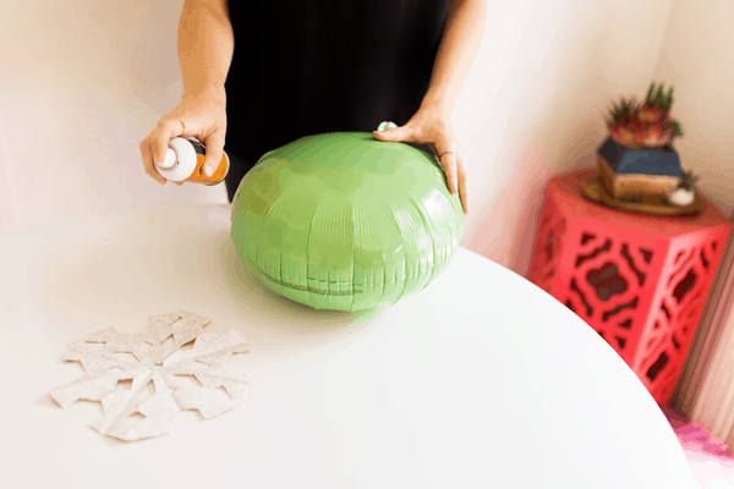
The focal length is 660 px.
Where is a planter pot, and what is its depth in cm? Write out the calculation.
Position in the image: (637, 170)
Endpoints: (597, 164), (682, 176)
Span in pixels = √((682 - 597)² + (176 - 164)²) = 86 px
Physical span ≈ 20.9 cm
Depth = focal length × physical span / span in pixels = 660 × 20.9 / 86 = 160.4 cm
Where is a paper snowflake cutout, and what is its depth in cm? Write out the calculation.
Position in the image: (157, 374)
Endpoints: (51, 391), (245, 350)
Span in pixels = √((245 - 51)² + (391 - 350)²) = 198 px
Physical span ≈ 27.1 cm
Depth = focal length × physical span / span in pixels = 660 × 27.1 / 198 = 90.3 cm
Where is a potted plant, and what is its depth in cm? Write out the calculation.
Position in the image: (641, 147)
Endpoints: (630, 197), (655, 83)
Span in pixels = √((655 - 630)² + (197 - 83)²) = 117 px
Physical span ≈ 28.5 cm
Depth = focal length × physical span / span in pixels = 660 × 28.5 / 117 = 160.8 cm
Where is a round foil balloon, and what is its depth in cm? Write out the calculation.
Position in the image: (346, 220)
Endpoints: (231, 220), (461, 223)
Span in pixels = √((461 - 231)² + (223 - 220)²) = 230 px
Physical span ≈ 33.5 cm
Depth = focal length × physical span / span in pixels = 660 × 33.5 / 230 = 96.1 cm
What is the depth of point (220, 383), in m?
0.90
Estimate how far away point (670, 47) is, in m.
1.77
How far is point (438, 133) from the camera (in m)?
1.13
